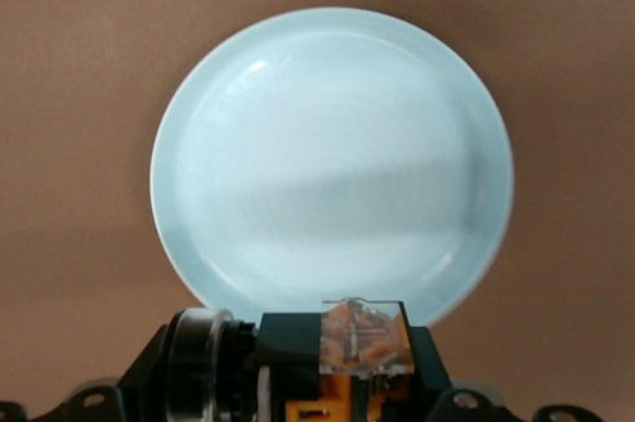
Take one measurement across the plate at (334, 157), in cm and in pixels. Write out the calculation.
Physical size ≈ 18.1 cm
Opposite edges: (152, 160), (511, 168)
Size in pixels = sqrt((511 - 152)^2 + (168 - 160)^2) = 359 px
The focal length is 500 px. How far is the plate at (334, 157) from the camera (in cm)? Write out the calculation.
Depth = focal length * physical size / size in pixels = 500 * 18.1 / 359 = 25.2 cm
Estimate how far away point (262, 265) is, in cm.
28.1
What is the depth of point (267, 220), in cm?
27.2
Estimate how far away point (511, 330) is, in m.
0.302
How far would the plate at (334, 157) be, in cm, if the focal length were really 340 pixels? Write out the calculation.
Depth = focal length * physical size / size in pixels = 340 * 18.1 / 359 = 17.1 cm
